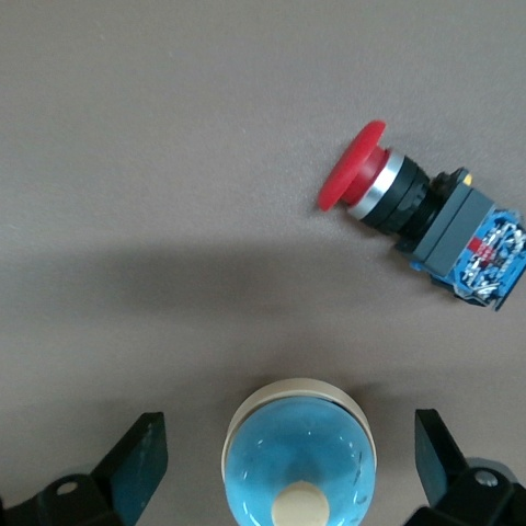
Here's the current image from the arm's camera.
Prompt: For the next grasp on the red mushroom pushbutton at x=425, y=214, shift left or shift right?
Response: Right.

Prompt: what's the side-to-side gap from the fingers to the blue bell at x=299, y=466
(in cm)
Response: Right: 0.4 cm.

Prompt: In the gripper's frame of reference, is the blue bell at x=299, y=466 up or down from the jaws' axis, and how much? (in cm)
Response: Down: 1.0 cm.

